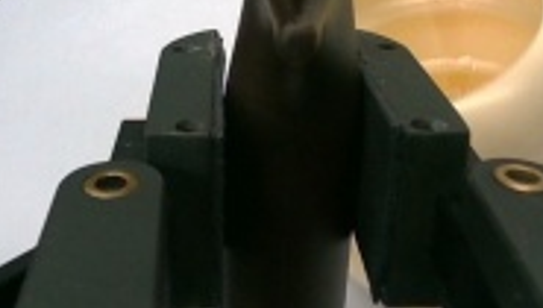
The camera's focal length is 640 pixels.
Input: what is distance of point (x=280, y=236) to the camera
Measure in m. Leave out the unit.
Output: 0.093
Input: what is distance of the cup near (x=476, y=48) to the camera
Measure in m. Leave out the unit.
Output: 0.243
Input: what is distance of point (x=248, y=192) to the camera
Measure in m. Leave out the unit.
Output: 0.091
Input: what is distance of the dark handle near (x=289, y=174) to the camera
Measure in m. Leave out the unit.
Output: 0.089
